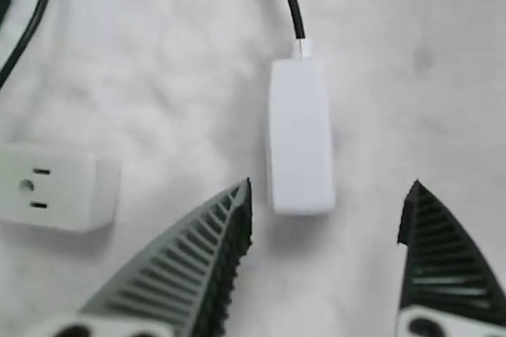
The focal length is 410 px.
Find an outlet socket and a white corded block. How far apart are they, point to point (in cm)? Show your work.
Outlet socket: pixel (44, 187), depth ≈ 15.5 cm
White corded block: pixel (301, 137), depth ≈ 13.7 cm
Offset in the image plane ≈ 9.7 cm
Depth offset = 15.5 - 13.7 = 1.8 cm
Distance = √(offset in the image plane² + depth offset²) = √(9.7² + 1.8²) = 9.9 cm
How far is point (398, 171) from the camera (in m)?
0.159
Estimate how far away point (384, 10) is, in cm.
16.3
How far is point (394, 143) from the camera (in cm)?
16.0
